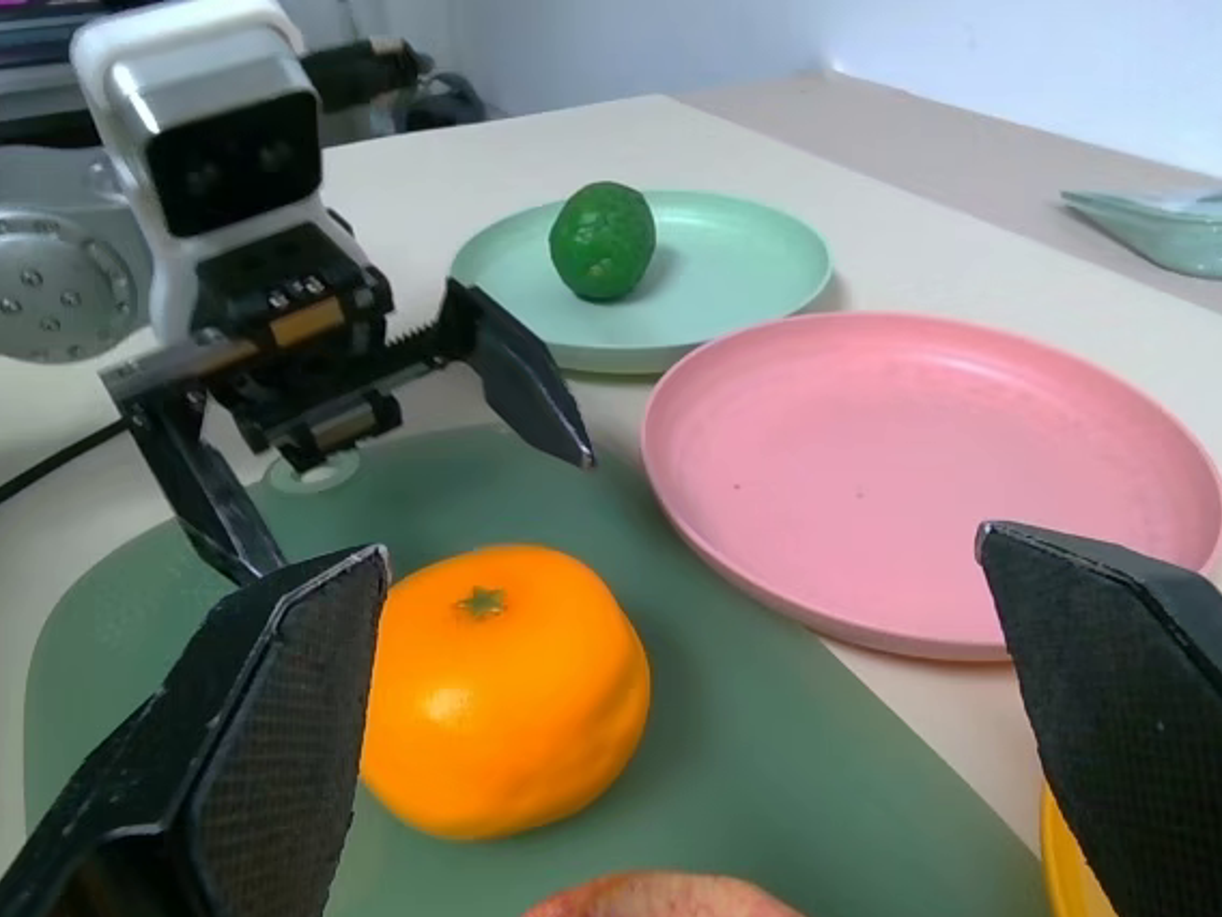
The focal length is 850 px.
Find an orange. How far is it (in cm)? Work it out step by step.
Position in the image: (508, 709)
Edges: (491, 837), (530, 544)
Span in the image = √((530 - 491)² + (837 - 544)²) = 296 px
True span ≈ 6.8 cm
Depth = focal length · true span / span in the image = 850 · 6.8 / 296 = 19.5 cm
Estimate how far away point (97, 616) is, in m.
0.272
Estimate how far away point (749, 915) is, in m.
0.135
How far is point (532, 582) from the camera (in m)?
0.199
